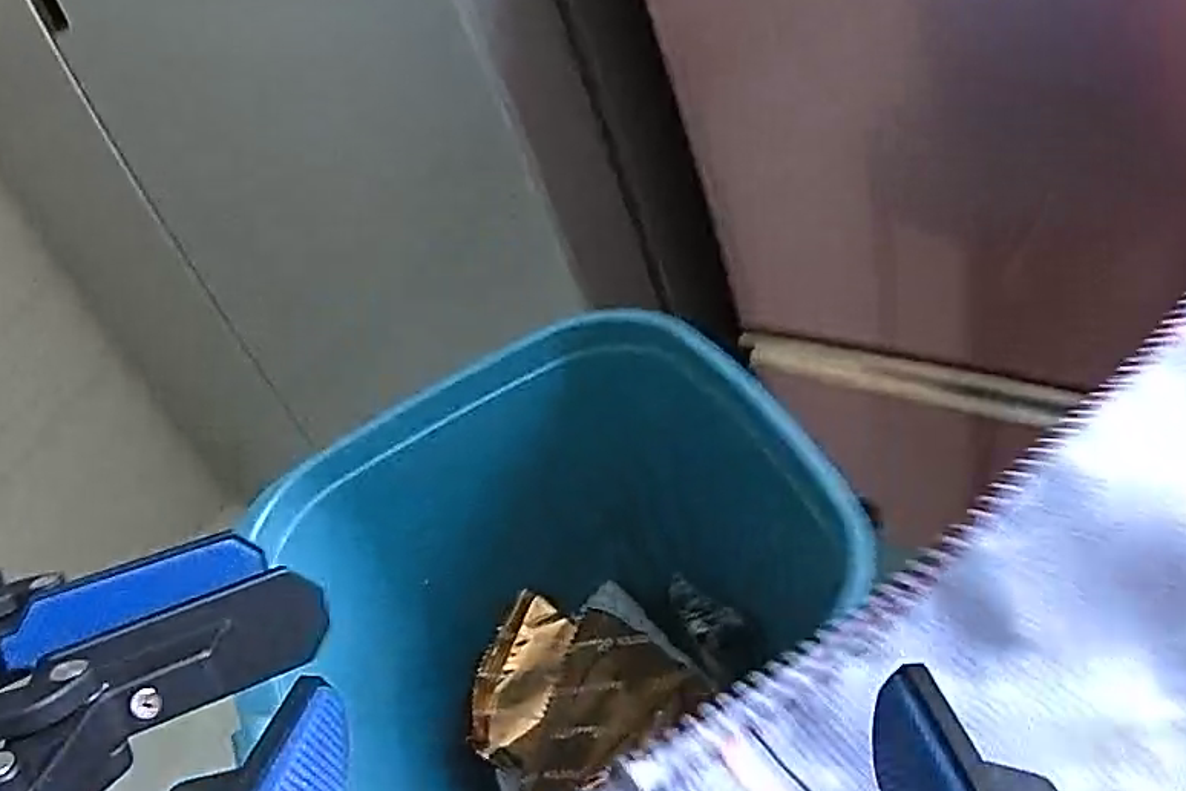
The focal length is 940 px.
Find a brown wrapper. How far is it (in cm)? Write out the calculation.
Pixel: (578, 690)
Edges: (475, 750), (645, 623)
Size in the image = sqrt((645 - 475)^2 + (750 - 623)^2) = 212 px
True size: about 9.9 cm
Distance from the camera = focal length * true size / size in the image = 940 * 9.9 / 212 = 43.9 cm
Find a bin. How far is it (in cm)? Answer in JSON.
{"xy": [602, 448], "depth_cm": 39.8}
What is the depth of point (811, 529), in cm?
28.9
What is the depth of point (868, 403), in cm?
67.1
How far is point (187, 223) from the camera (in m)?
0.846
